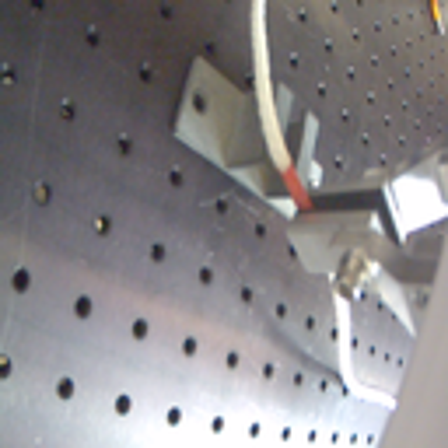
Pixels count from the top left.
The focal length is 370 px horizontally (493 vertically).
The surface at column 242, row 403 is 0.0 cm above the table.
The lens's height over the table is 13.5 cm.
